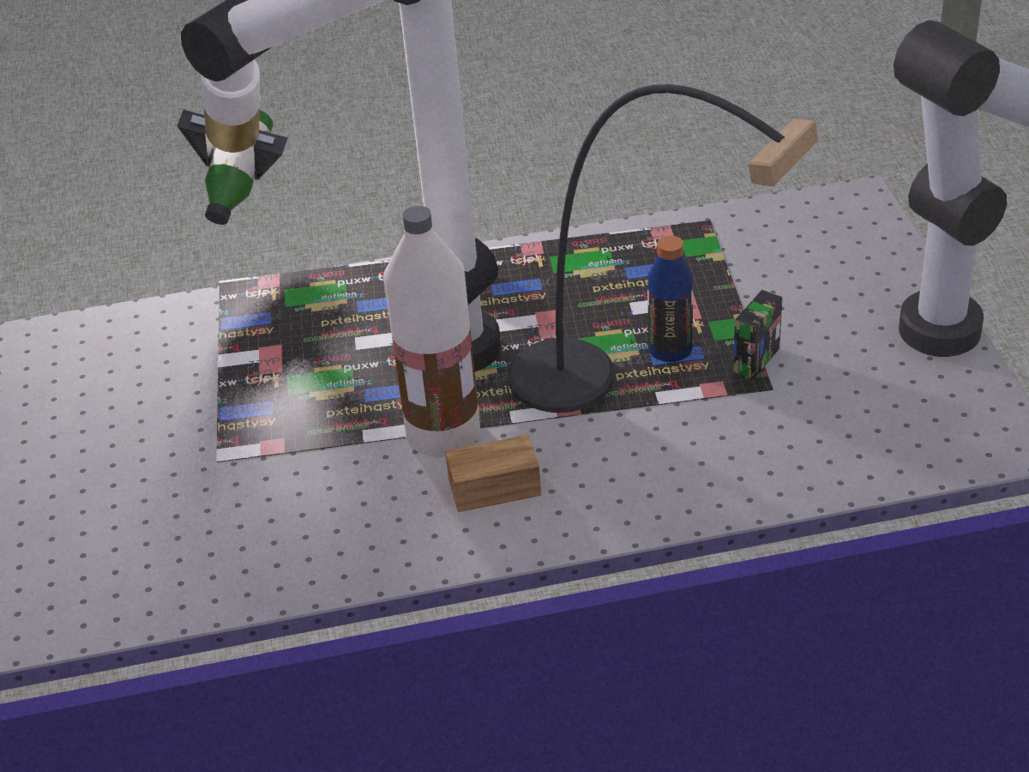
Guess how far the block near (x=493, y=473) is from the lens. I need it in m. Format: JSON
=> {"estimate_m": 1.85}
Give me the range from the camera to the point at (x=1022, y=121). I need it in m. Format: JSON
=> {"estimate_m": 1.84}
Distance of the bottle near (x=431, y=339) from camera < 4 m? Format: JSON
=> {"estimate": true}
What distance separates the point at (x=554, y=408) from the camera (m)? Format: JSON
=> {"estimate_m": 1.97}
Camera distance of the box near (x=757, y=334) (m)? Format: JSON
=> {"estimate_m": 1.96}
